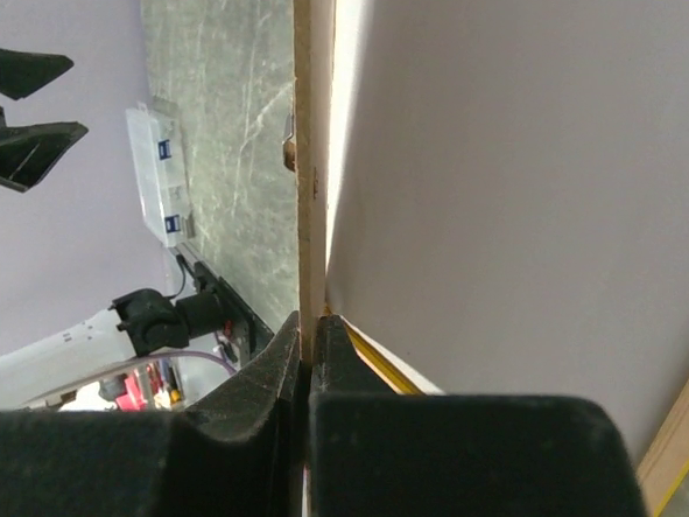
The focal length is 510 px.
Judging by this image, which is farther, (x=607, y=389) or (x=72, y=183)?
(x=72, y=183)

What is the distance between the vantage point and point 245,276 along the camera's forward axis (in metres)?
0.678

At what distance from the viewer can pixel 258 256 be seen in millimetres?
625

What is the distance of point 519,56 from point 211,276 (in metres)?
0.606

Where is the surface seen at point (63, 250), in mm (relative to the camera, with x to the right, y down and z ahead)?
(-496, -14, 880)

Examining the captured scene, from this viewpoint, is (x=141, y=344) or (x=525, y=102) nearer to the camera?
(x=525, y=102)

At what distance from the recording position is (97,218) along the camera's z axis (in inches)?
35.11

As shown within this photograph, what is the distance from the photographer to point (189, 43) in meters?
0.640

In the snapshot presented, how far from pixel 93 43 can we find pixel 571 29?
755 millimetres

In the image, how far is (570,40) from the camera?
244 mm

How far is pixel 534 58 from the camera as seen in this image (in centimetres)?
26.0

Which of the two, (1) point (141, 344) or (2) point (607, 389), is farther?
(1) point (141, 344)

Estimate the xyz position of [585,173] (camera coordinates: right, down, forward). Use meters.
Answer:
(0.121, -0.043, 0.255)

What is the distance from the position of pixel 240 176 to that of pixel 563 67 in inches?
16.80

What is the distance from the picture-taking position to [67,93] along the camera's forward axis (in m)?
0.778

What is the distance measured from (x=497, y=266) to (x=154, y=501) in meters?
0.302

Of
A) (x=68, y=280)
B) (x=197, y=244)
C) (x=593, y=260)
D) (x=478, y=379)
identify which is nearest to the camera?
(x=593, y=260)

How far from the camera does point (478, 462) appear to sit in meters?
0.031

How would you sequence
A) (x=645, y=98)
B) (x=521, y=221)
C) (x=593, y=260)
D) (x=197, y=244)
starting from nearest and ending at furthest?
(x=645, y=98), (x=593, y=260), (x=521, y=221), (x=197, y=244)

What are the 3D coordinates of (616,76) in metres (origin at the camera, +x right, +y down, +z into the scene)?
(0.124, -0.083, 0.232)

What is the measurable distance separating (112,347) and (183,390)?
0.548 meters

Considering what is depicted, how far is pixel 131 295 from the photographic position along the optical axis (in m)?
0.696

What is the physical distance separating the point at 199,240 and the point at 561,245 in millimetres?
633
